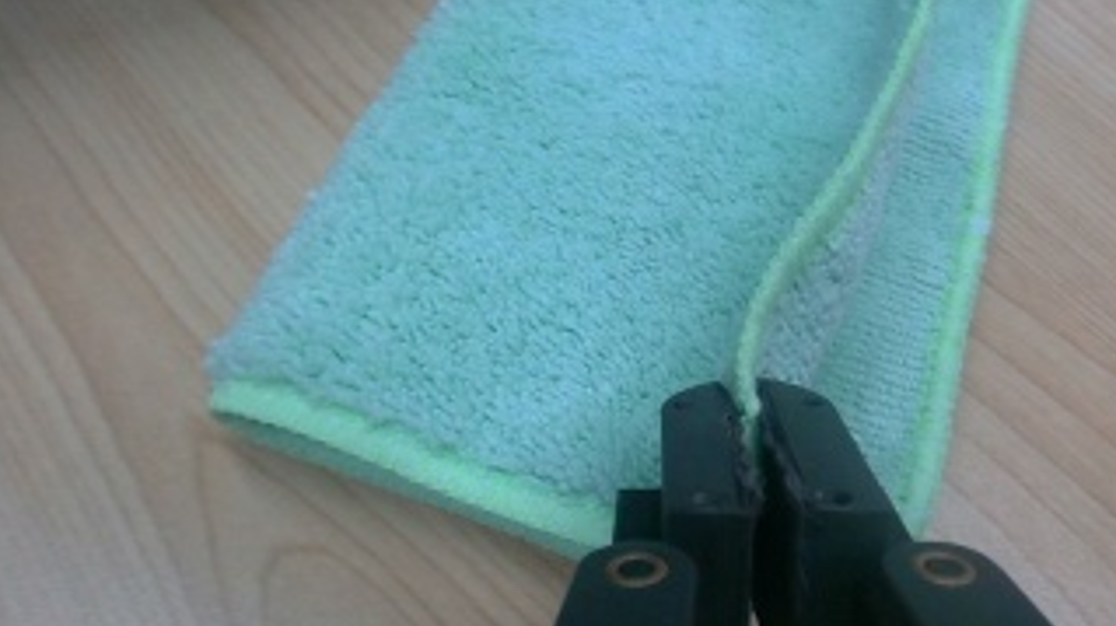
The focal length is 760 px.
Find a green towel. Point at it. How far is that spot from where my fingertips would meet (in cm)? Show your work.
Where the fingertips would meet: at (734, 445), depth ≈ 11.2 cm
Green towel: at (652, 201), depth ≈ 15.6 cm
Ahead = object depth - fingertip depth = 15.6 - 11.2 = 4.4 cm
Right of the fingertips ≈ -1.3 cm
Down from the fingertips ≈ -4.8 cm
Total distance = sqrt(ahead^2 + right^2 + down^2) = sqrt(4.4^2 + (-1.3)^2 + (-4.8)^2) = 6.6 cm
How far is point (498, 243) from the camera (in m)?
0.149
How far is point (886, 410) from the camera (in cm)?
12.7
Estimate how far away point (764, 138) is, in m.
0.164
